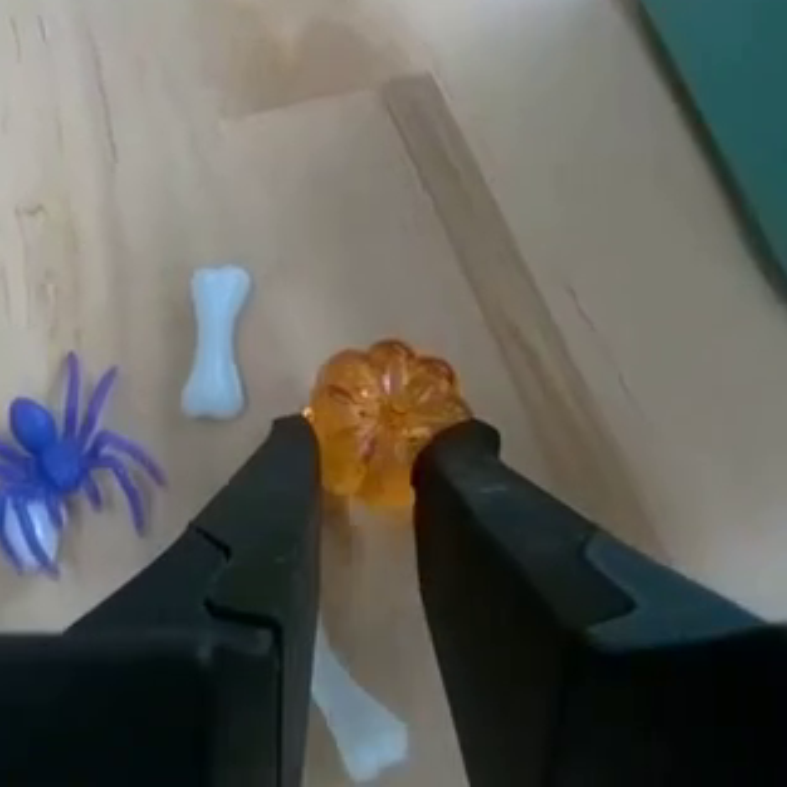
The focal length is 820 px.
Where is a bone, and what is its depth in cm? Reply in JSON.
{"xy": [212, 396], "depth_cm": 12.7}
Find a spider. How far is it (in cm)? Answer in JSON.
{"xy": [44, 471], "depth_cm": 12.0}
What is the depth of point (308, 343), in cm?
13.3
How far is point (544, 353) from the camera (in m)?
0.14
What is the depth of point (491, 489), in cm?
8.4
